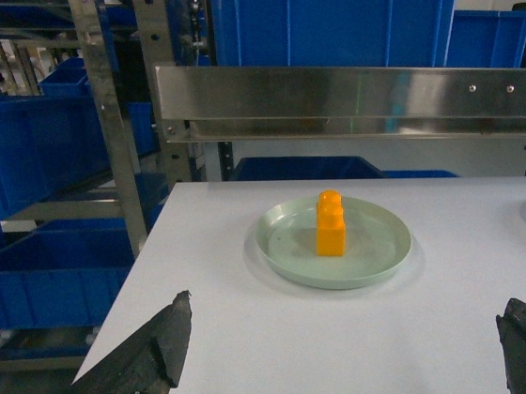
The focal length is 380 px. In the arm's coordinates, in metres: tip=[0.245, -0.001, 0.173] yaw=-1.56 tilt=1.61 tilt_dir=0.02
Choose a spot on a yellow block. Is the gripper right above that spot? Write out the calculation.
Yellow block: at (329, 224)
Spot straight below the gripper: below the image
Gap right in the image ~ 0.013 m
Gap up in the image ~ 0.274 m
Image right, in the arm's axes = (cos(yaw), sin(yaw)) = (cos(-1.56), sin(-1.56)) = (0.011, -1.000)
Image up, in the arm's axes = (-sin(yaw), cos(yaw)) = (1.000, 0.011)
Move = gap right * image right + gap up * image up = 0.013 * (0.011, -1.000) + 0.274 * (1.000, 0.011) = (0.274, -0.010) m
New position = tip + move = (0.245, -0.001) + (0.274, -0.010) = (0.519, -0.011) m
Distance to move = sqrt(0.274**2 + (-0.010)**2) = 0.274 m
Lined up (within 0.02 m)? 0.274 >= 0.02, so no
